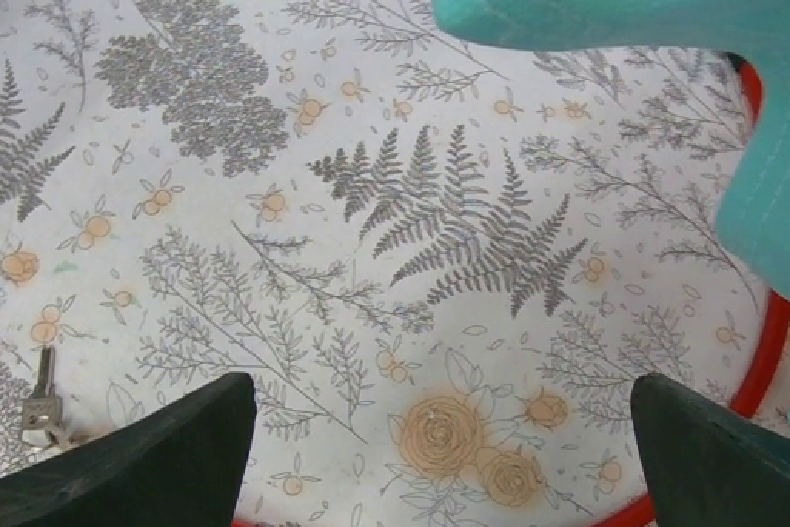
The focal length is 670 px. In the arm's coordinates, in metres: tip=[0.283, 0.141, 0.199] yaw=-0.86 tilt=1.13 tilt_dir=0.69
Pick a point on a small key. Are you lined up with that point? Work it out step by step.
Small key: at (43, 407)
Going straight down, the gripper lands at: (428, 441)
Error right in the picture ≈ -0.192 m
Error up in the picture ≈ 0.015 m
Picture right, in the arm's axes = (cos(yaw), sin(yaw)) = (cos(-0.86), sin(-0.86)) = (0.652, -0.758)
Picture up, in the arm's axes = (-sin(yaw), cos(yaw)) = (0.758, 0.652)
Move = error right · picture right + error up · picture up = -0.192 · (0.652, -0.758) + 0.015 · (0.758, 0.652) = (-0.114, 0.155) m
Target = tip + move = (0.283, 0.141) + (-0.114, 0.155) = (0.169, 0.296) m
Distance to move = √((-0.114)² + 0.155²) = 0.192 m
Lined up (within 0.02 m)? 0.192 ≥ 0.02, so no
